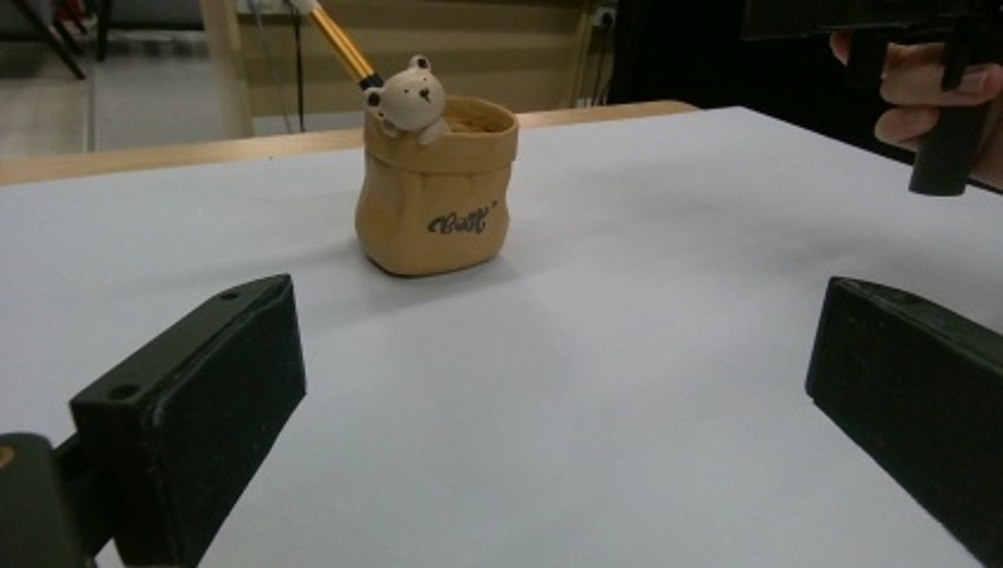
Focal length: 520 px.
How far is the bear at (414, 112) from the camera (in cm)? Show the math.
Actual size ~ 3.1 cm
Endpoints: (393, 76), (431, 141)
Size in pixels = sqrt((431 - 393)**2 + (141 - 76)**2) = 75 px
Depth = focal length * actual size / size in pixels = 520 * 3.1 / 75 = 21.5 cm
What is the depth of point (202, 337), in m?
0.071
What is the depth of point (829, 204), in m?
0.426
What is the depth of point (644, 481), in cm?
18.5
